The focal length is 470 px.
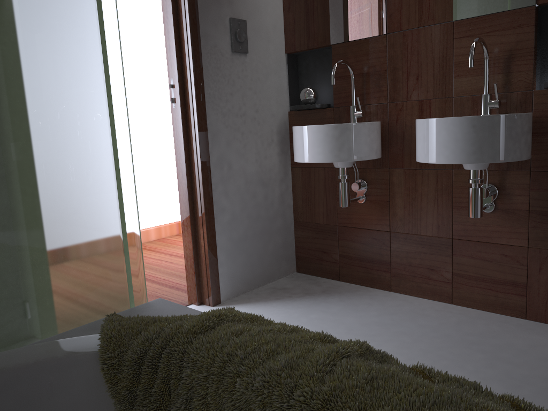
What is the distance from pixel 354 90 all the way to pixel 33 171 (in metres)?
1.70

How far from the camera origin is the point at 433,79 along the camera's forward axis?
83.6 inches

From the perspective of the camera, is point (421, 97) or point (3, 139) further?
point (421, 97)

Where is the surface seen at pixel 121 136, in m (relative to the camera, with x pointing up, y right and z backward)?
(0.16, -0.36, -1.13)

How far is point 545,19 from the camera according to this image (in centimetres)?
190

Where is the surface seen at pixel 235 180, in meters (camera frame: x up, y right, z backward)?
(0.13, -0.20, -2.44)

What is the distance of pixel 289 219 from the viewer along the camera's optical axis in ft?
9.12

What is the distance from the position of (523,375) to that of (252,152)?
61.9 inches

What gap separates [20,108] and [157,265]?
232cm

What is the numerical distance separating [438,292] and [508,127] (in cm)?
93

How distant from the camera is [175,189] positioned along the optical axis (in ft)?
13.4

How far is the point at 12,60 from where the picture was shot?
94 centimetres

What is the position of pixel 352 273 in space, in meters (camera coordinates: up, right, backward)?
(-0.37, 0.43, -2.58)

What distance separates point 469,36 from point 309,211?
1213 mm

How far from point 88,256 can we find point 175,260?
2.22 meters

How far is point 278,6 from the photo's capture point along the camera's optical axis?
8.49 feet

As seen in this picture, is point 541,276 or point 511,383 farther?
point 541,276

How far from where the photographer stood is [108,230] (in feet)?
3.67

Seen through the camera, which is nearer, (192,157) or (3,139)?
(3,139)

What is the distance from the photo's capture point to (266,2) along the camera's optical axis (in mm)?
2516

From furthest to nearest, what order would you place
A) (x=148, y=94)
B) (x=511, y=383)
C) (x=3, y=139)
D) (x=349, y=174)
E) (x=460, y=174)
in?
(x=148, y=94) → (x=349, y=174) → (x=460, y=174) → (x=511, y=383) → (x=3, y=139)

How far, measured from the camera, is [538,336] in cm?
186

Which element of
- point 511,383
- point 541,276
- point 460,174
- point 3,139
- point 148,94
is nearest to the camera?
point 3,139
